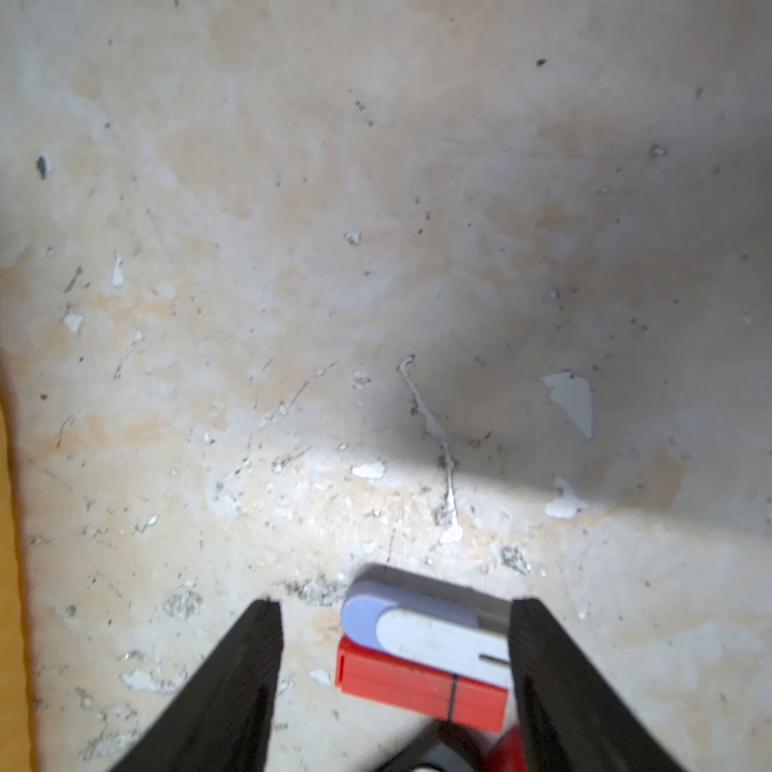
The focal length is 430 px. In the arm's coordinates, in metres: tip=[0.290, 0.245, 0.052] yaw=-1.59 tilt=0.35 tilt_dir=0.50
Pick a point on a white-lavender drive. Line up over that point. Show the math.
White-lavender drive: pixel (421, 625)
Going straight down, the gripper lands at: (400, 525)
Offset right in the picture ≈ 0.008 m
Offset up in the picture ≈ -0.028 m
Picture right, in the arm's axes = (cos(yaw), sin(yaw)) = (cos(-1.59), sin(-1.59)) = (-0.019, -1.000)
Picture up, in the arm's axes = (-sin(yaw), cos(yaw)) = (1.000, -0.019)
Move = offset right · picture right + offset up · picture up = 0.008 · (-0.019, -1.000) + (-0.028) · (1.000, -0.019) = (-0.028, -0.007) m
Goal = tip + move = (0.290, 0.245) + (-0.028, -0.007) = (0.262, 0.238) m
Length of the move = √((-0.028)² + (-0.007)²) = 0.029 m
Lined up to begin with (within 0.02 m)? 0.029 ≥ 0.02, so no
